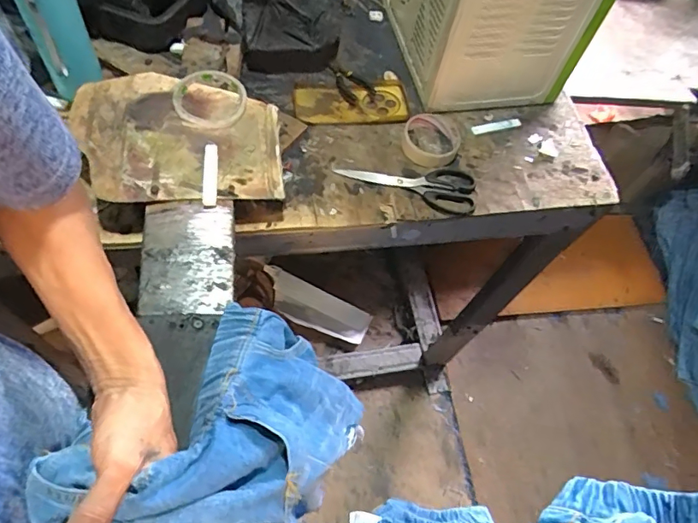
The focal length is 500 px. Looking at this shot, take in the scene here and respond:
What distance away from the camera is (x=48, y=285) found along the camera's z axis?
0.371m

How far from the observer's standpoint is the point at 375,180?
0.673m

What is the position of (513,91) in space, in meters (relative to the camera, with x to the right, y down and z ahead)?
(0.247, -0.256, 0.751)

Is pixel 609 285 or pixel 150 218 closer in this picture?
pixel 150 218

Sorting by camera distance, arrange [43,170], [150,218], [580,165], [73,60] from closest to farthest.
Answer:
[43,170]
[150,218]
[73,60]
[580,165]

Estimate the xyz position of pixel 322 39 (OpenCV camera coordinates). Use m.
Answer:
(-0.037, -0.304, 0.688)

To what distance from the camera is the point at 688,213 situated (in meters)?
1.663

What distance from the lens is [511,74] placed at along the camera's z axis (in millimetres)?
713

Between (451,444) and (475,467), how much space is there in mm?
82

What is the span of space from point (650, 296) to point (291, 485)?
1.678 metres

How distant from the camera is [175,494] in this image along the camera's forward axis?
337mm

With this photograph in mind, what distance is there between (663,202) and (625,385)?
677 mm

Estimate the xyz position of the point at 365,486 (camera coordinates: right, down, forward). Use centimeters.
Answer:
(4.3, 57.3, 127.1)

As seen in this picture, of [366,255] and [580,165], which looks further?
[366,255]

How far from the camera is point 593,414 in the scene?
142.5cm

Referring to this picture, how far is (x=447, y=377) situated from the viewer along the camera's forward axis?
141.2cm

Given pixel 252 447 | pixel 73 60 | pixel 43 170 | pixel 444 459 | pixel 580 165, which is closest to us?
pixel 43 170

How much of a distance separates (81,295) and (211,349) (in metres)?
0.131

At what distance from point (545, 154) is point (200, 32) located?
20.61 inches

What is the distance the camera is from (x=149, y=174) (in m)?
0.567

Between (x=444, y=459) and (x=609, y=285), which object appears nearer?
(x=444, y=459)

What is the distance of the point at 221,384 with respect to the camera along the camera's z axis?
1.385ft

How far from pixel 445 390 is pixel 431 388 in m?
0.039
